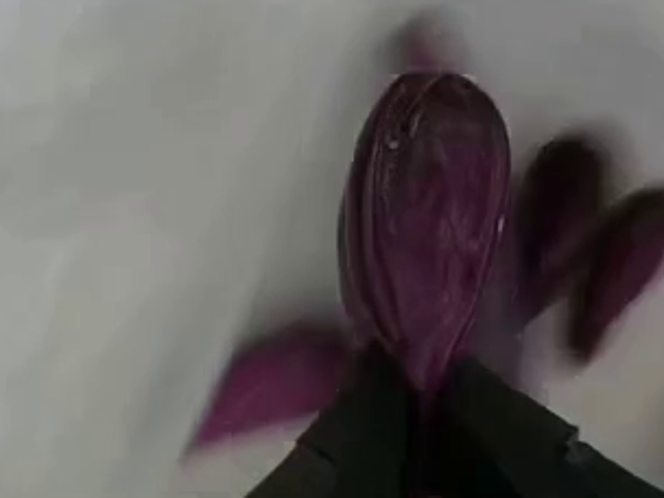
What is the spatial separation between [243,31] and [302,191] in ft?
0.144

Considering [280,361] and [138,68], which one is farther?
[280,361]

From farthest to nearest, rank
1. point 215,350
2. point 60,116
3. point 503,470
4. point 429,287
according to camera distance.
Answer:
point 215,350, point 60,116, point 429,287, point 503,470

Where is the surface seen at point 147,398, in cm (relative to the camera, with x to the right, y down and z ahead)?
(-5.2, 4.2, 19.7)

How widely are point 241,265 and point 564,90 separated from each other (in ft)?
0.352

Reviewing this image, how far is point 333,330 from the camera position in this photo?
20.8 cm

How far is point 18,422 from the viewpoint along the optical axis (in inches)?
7.49

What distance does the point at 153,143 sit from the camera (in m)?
0.182

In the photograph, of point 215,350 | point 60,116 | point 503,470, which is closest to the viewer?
point 503,470

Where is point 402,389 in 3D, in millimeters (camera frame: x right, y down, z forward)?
(9, 17, 87)

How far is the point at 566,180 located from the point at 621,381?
0.079m

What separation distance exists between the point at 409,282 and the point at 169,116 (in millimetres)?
108

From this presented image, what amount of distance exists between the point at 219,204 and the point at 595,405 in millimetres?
147

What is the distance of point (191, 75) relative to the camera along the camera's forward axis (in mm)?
180

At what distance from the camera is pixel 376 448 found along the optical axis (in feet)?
0.231

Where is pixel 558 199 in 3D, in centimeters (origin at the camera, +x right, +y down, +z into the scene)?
(6.7, -1.4, 20.8)

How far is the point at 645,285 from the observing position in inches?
8.93

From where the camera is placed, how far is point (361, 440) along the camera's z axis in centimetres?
7.2

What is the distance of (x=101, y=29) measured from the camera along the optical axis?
17.2 centimetres

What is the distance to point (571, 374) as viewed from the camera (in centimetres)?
23.5

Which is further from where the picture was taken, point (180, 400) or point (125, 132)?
point (180, 400)

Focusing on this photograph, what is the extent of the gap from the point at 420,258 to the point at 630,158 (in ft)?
0.497

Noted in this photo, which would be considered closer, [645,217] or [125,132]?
[125,132]
